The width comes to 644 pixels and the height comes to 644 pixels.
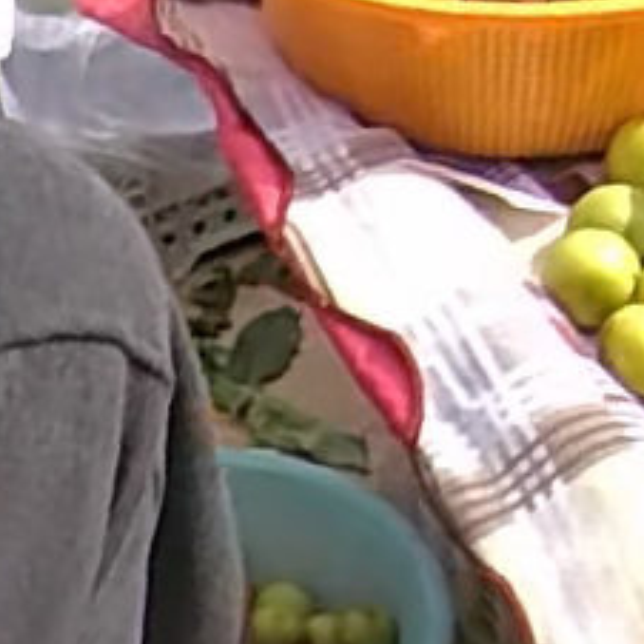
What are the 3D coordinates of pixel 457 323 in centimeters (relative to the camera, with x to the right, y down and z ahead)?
(4.6, 0.0, 56.4)

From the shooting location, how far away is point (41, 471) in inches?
17.43

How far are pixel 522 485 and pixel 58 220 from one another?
6.75 inches

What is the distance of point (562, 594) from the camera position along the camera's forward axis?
492mm

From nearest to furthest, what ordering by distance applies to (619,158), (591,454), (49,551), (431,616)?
1. (49,551)
2. (591,454)
3. (619,158)
4. (431,616)

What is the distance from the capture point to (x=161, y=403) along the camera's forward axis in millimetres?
475

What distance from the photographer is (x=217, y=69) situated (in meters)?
0.712

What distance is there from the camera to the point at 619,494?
1.645 feet

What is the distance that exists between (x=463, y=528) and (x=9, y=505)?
0.509ft

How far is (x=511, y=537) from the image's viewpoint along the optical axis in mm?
510

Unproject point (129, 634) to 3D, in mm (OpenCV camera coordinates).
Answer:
(-62, 100, 523)

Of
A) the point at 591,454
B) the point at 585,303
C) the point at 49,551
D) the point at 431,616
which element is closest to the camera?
the point at 49,551

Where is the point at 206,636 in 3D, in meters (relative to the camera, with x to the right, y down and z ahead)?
(-0.040, 0.110, 0.570)

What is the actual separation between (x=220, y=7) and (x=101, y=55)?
0.371 metres

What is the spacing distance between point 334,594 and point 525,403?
436 mm

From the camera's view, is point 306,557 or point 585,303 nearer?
point 585,303

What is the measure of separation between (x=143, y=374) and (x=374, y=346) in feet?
0.439

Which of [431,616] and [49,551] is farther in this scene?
[431,616]

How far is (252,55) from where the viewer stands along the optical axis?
29.32 inches

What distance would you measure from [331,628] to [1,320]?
545 mm

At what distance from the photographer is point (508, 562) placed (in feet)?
1.665

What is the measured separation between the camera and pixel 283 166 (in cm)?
66.8
